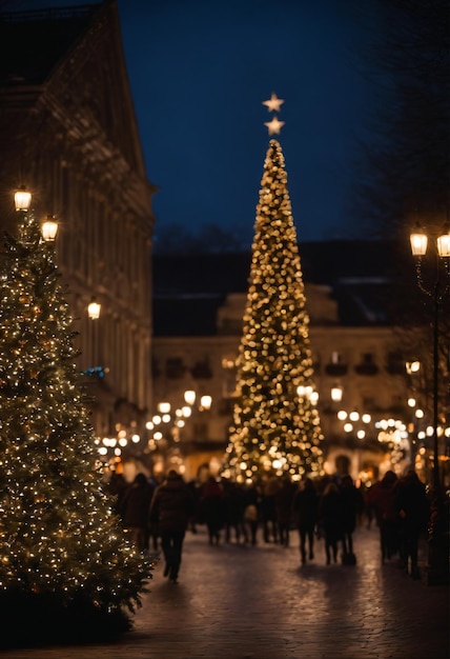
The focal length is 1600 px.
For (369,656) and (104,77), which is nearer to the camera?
(369,656)

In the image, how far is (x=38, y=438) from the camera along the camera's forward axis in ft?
56.6

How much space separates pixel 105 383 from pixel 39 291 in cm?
4872

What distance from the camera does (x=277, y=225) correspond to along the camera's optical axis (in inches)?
1941

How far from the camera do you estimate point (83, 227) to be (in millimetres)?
65438

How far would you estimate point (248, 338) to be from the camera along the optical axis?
49.5 meters

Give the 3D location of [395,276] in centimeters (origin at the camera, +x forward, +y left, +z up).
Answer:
(4662, -498, 155)

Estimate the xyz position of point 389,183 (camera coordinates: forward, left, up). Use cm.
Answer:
(3328, -343, 303)

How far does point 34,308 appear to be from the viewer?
17.7 meters

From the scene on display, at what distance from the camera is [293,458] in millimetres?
48594

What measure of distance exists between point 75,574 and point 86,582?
0.18 m

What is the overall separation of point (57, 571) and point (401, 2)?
11529mm

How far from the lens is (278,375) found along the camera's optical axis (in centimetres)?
4919

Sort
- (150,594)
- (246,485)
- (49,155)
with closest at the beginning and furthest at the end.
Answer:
(150,594), (246,485), (49,155)

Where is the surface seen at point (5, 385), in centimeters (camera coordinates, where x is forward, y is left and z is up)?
(1745, 239, -61)

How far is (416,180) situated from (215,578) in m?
9.85

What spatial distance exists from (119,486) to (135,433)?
101ft

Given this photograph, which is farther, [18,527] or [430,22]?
[430,22]

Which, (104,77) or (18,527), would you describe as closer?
(18,527)

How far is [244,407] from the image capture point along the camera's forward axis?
162 ft

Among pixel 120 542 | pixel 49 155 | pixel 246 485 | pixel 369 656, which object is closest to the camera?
pixel 369 656

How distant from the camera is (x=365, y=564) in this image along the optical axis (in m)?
29.9

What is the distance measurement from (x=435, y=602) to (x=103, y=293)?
49666mm
